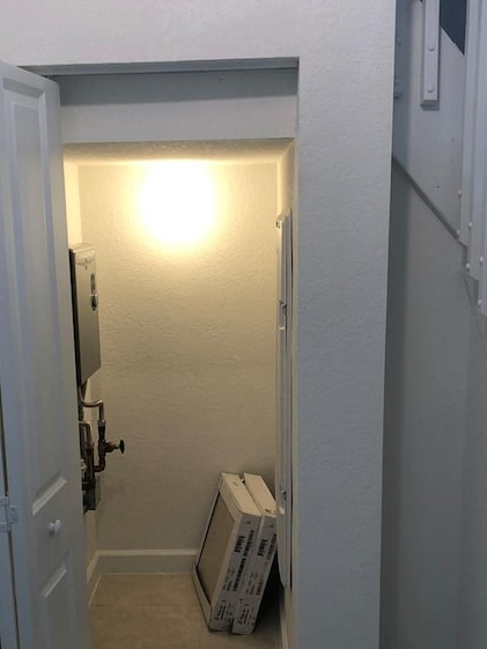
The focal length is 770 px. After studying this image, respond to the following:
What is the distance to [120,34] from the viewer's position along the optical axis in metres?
1.89

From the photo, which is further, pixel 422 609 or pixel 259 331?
pixel 259 331

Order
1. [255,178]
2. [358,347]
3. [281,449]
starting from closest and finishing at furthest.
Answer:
[358,347] → [281,449] → [255,178]

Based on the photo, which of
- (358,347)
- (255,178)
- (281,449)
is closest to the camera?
(358,347)

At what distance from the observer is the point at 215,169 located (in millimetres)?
3213

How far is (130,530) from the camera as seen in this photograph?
3430 mm

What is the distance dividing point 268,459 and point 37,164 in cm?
191

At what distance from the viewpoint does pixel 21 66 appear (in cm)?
190

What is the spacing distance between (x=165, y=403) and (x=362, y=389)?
148 cm

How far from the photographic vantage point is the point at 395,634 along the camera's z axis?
2.37 meters

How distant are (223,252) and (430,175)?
4.11ft

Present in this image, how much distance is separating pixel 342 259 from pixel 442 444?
0.70 metres

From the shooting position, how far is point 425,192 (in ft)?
7.14

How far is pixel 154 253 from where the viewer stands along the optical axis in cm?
326

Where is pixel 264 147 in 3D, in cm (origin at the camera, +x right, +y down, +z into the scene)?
(6, -51, 227)

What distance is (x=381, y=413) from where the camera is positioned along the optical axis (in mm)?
2049

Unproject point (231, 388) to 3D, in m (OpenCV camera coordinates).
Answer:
(-0.05, 0.28, 3.35)

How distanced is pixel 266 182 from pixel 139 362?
3.06 feet

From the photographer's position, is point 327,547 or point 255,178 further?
point 255,178

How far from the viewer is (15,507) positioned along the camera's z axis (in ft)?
5.71

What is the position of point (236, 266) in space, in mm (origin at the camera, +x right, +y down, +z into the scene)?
(-30, -242, 3278)

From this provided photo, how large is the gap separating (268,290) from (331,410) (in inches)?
51.7

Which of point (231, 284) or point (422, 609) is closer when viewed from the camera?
point (422, 609)
